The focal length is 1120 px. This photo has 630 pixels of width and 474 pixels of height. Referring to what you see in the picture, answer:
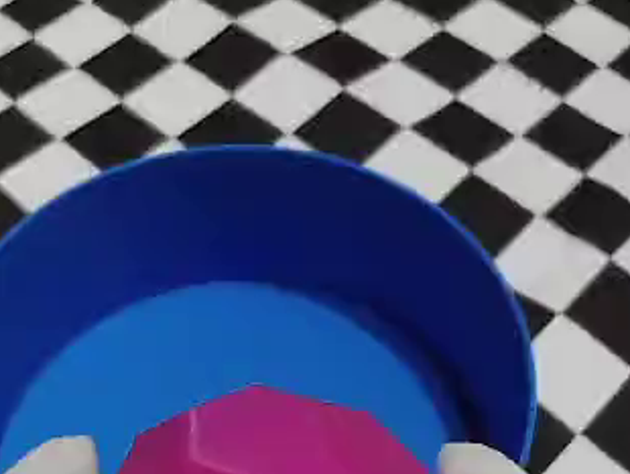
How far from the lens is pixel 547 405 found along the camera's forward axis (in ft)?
0.724

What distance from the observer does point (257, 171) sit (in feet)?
0.703

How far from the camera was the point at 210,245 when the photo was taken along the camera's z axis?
230mm

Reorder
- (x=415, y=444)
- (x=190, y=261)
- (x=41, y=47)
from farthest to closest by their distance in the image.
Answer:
1. (x=41, y=47)
2. (x=190, y=261)
3. (x=415, y=444)

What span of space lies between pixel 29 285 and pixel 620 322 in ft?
0.405

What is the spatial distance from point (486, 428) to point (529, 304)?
41mm

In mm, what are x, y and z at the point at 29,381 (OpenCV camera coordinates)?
(-58, 29, 220)

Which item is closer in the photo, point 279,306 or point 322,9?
point 279,306

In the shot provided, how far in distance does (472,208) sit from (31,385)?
0.106 metres

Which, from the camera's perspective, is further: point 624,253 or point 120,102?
point 120,102

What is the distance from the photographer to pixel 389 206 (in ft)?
0.685

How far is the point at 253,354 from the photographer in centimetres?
22.8

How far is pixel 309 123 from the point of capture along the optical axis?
0.895 ft

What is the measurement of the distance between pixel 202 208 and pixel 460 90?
9.1 cm

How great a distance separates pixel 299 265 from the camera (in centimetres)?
23.3

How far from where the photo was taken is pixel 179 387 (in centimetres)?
22.2

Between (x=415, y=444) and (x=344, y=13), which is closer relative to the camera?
(x=415, y=444)

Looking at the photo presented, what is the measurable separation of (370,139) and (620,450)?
98 millimetres

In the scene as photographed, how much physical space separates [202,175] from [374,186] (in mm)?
33

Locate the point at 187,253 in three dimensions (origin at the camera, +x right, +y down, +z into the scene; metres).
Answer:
(-0.026, 0.003, 0.231)

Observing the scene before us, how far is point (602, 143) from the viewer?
271mm

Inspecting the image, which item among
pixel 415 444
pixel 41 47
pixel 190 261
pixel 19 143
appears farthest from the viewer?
pixel 41 47

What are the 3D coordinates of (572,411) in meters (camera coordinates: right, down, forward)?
(0.052, 0.035, 0.220)
